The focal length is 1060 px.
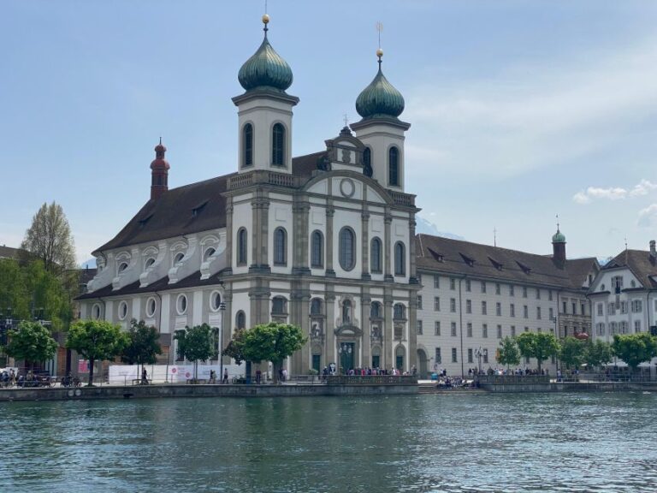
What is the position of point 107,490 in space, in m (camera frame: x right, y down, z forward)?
(-6.30, 6.93, 30.22)

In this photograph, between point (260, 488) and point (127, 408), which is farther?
point (127, 408)

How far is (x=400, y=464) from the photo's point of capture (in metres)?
35.8

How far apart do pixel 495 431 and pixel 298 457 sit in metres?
14.2

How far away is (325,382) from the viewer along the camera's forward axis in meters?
79.3

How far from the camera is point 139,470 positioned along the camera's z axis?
33.9 metres

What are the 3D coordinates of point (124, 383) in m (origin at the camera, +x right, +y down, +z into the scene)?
(-14.87, 9.95, 77.38)

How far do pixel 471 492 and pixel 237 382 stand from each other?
1973 inches

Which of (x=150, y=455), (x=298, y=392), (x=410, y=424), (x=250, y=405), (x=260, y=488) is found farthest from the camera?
(x=298, y=392)

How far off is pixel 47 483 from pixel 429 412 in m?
32.3

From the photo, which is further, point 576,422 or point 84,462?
point 576,422

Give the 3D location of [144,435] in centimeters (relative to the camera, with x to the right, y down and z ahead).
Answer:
(-765, 782, 4403)

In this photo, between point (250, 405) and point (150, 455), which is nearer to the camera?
point (150, 455)

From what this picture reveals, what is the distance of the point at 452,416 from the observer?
57438 mm

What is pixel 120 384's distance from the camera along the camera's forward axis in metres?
76.7

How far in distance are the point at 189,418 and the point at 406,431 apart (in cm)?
1156

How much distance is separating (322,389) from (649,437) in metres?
33.4

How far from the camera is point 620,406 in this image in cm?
6894

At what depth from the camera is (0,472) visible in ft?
109

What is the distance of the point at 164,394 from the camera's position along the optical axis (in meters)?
70.4

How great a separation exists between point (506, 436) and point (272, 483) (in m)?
17.5

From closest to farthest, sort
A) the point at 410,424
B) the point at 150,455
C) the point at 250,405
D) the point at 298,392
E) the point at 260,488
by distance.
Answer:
the point at 260,488
the point at 150,455
the point at 410,424
the point at 250,405
the point at 298,392

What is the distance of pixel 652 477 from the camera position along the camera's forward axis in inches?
1305
